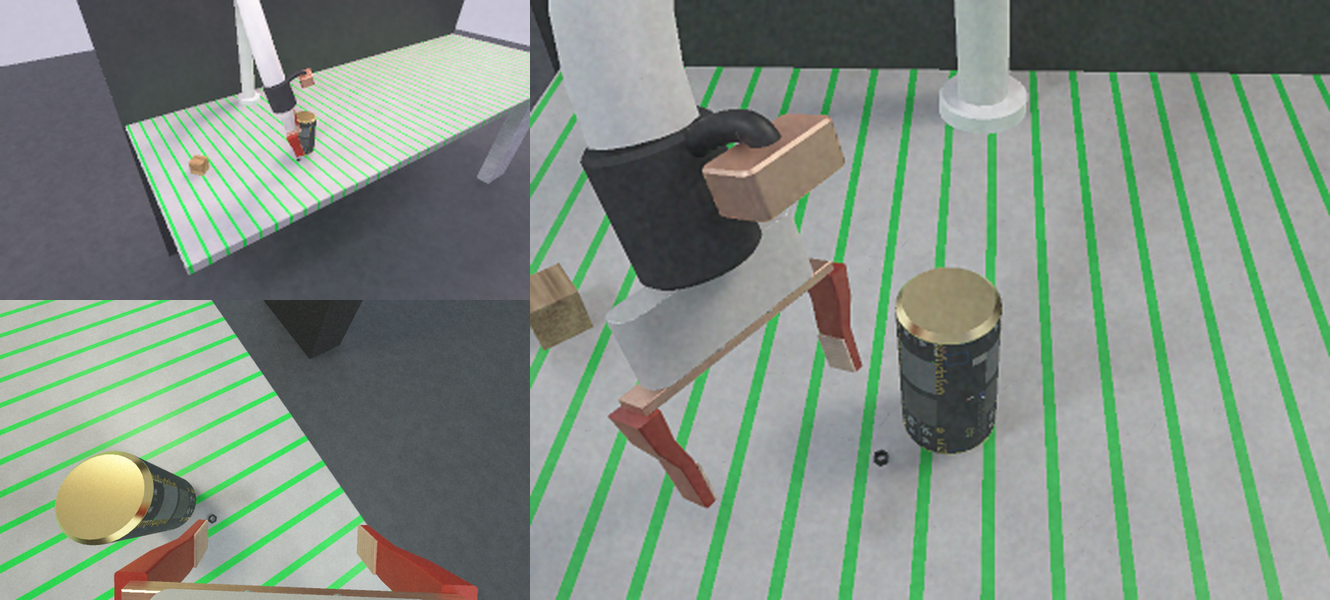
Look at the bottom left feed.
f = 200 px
[request] Give me the depth of the nut near (210,517). Answer in a sentence.
[reply] The depth at the nut near (210,517) is 9.7 inches.
[request] Depth reading at the can near (120,499)? Answer in a sentence.
[reply] The can near (120,499) appears at a camera distance of 5.5 inches.
[request] Report the depth value at point (408,360). Answer in a sentence.
[reply] In this image, the depth of point (408,360) is roughly 53.4 inches.
